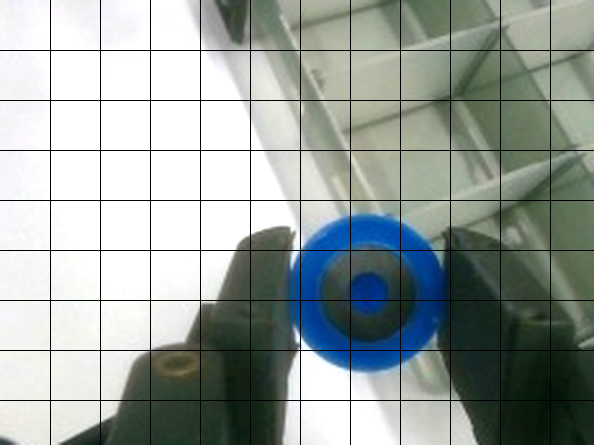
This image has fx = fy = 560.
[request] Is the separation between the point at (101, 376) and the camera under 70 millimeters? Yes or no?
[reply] no
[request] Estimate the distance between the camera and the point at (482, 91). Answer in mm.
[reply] 195 millimeters
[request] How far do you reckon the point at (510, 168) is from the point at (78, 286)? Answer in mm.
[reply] 151 millimeters
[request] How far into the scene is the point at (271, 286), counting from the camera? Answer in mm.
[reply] 79 millimeters
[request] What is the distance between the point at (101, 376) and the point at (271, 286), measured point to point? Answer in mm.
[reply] 111 millimeters
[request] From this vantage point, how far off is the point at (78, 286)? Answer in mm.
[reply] 176 millimeters
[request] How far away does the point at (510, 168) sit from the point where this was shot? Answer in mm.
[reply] 196 millimeters
